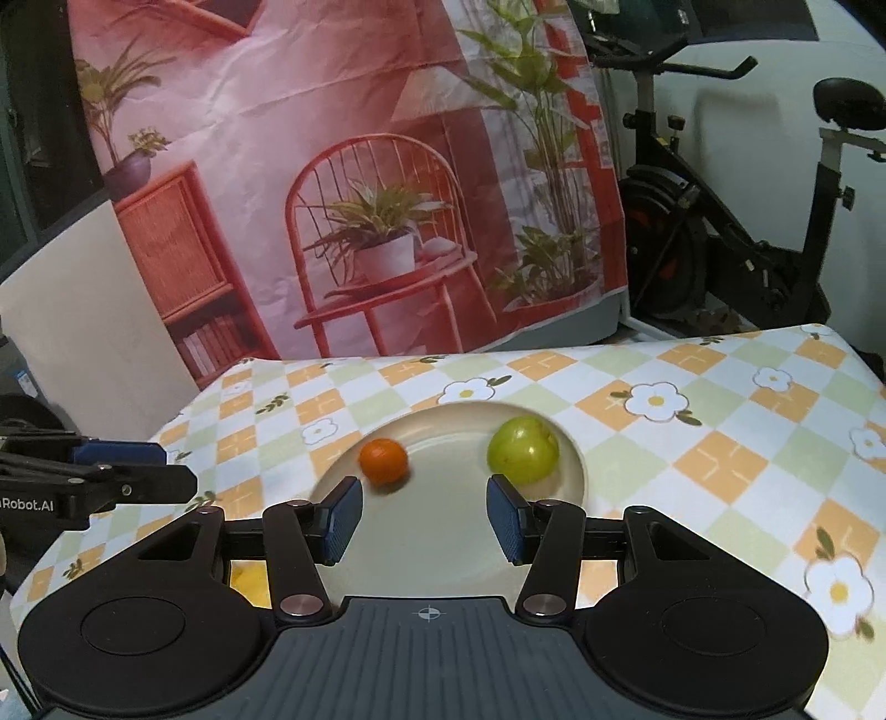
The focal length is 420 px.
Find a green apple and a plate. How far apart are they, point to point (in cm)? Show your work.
Green apple: pixel (524, 451), depth ≈ 25.8 cm
Plate: pixel (422, 538), depth ≈ 26.6 cm
Difference across the image ≈ 8.9 cm
Depth difference = 26.6 - 25.8 = 0.8 cm
Distance = sqrt(difference across the image^2 + depth difference^2) = sqrt(8.9^2 + 0.8^2) = 8.9 cm
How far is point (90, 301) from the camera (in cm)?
92.5
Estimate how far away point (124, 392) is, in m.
1.066
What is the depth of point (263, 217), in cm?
77.5
